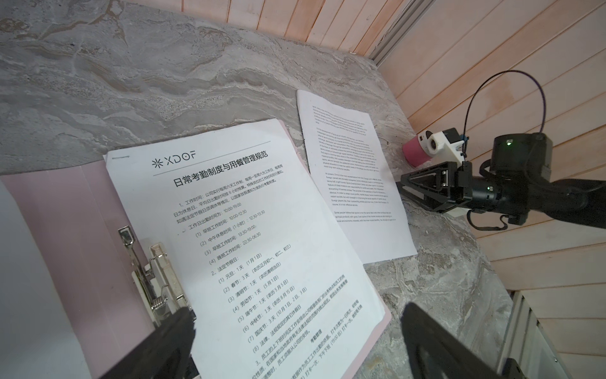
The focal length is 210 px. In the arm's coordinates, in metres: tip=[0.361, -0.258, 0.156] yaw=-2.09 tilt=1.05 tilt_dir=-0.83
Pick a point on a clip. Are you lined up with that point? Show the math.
Clip: pixel (154, 279)
Spot straight below the gripper: (226, 321)
Gap right in the picture ≈ -0.067 m
Gap up in the picture ≈ 0.031 m
Picture right, in the arm's axes = (cos(yaw), sin(yaw)) = (cos(-2.09), sin(-2.09)) = (-0.496, -0.868)
Picture up, in the arm's axes = (-sin(yaw), cos(yaw)) = (0.868, -0.496)
Move = gap right × picture right + gap up × picture up = -0.067 × (-0.496, -0.868) + 0.031 × (0.868, -0.496) = (0.060, 0.043) m
Target = tip + move = (0.361, -0.258) + (0.060, 0.043) = (0.421, -0.215) m
Length of the move = √(0.060² + 0.043²) = 0.074 m
Lined up (within 0.02 m)? 0.074 ≥ 0.02, so no
